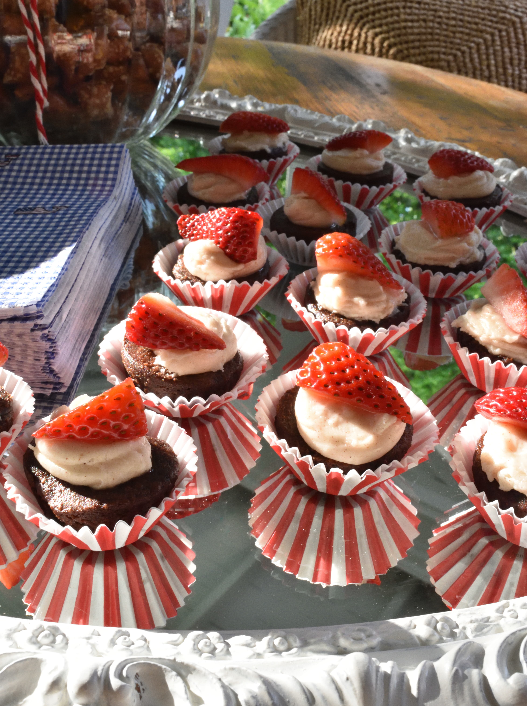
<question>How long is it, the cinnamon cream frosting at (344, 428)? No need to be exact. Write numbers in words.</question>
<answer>thirty millimetres</answer>
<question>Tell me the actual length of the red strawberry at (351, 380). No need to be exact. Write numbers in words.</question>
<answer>thirty-four millimetres</answer>
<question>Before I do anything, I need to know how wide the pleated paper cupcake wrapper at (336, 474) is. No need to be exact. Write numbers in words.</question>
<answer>forty-nine millimetres</answer>
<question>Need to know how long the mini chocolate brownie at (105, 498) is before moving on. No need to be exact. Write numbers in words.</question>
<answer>thirty-seven millimetres</answer>
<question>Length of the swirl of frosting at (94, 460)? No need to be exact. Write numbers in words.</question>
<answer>thirty-one millimetres</answer>
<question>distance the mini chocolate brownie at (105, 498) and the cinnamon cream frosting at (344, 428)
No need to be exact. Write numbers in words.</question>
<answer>seventy-one millimetres</answer>
